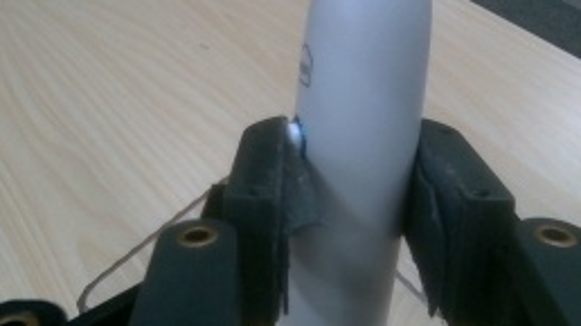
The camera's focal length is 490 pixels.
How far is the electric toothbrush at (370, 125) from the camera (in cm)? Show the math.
Actual size ≈ 2.3 cm
Edge pixels: (295, 117), (418, 131)
Size in pixels = √((418 − 295)² + (131 − 117)²) = 124 px
Distance = focal length × actual size / size in pixels = 490 × 2.3 / 124 = 9.1 cm
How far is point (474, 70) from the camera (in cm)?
36.7
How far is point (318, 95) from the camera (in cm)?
8.7
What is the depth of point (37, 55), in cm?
38.6
